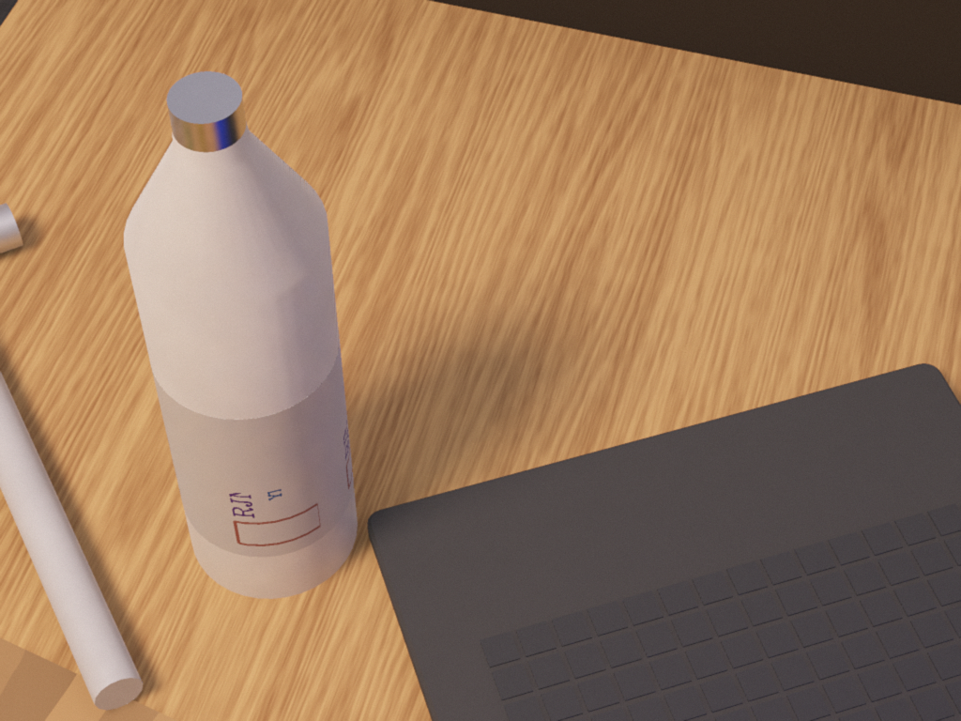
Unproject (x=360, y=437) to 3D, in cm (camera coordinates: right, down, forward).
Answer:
(-6.6, 4.2, 101.9)

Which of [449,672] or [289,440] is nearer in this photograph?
[289,440]

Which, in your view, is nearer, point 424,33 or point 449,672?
point 449,672

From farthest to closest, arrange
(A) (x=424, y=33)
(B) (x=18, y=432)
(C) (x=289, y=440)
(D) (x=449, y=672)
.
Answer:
(A) (x=424, y=33)
(B) (x=18, y=432)
(D) (x=449, y=672)
(C) (x=289, y=440)

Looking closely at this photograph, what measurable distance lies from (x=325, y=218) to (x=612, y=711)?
0.931ft

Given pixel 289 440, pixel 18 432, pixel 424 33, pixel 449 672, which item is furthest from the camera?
pixel 424 33

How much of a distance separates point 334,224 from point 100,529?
0.246 metres

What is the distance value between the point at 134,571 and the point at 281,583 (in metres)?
0.081

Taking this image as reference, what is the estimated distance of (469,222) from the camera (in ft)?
3.668

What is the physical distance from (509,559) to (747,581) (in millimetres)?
122

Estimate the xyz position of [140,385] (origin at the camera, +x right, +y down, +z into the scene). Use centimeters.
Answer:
(-19.1, 1.4, 104.2)

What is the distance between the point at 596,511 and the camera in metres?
0.974

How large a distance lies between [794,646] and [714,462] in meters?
0.117

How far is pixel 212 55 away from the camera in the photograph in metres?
1.210

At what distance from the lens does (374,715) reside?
35.98 inches

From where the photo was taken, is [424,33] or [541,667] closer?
[541,667]

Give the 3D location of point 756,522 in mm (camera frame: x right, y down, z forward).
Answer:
(144, 85, 970)

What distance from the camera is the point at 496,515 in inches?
38.29

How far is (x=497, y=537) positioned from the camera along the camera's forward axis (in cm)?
96.4

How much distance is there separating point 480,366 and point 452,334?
28 mm

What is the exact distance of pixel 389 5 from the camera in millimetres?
1240

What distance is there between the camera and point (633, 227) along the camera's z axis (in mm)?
1115

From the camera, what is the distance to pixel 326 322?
0.825 metres
